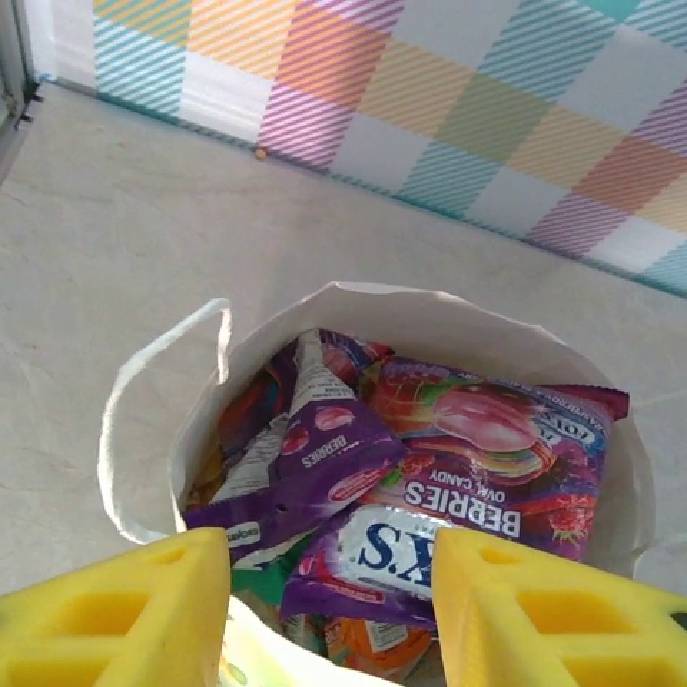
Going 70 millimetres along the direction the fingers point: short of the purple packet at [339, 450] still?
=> yes
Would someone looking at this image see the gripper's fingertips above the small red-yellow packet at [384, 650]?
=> Yes.
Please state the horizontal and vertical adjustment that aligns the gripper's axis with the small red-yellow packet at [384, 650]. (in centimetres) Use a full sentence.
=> Aligning the claw with the small red-yellow packet at [384, 650] in the tool frame takes 2.6 centimetres to the right and 16.7 centimetres down.
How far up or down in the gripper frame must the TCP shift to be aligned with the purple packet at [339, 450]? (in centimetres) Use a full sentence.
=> The gripper's vertical error to the purple packet at [339, 450], expressed in its own frame, is 8.0 centimetres down.
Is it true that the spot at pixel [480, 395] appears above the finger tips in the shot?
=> Yes.
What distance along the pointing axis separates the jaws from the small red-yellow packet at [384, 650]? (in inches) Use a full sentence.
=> The small red-yellow packet at [384, 650] lies ahead of the gripper tips, along the gripper axis, by 4.0 inches.
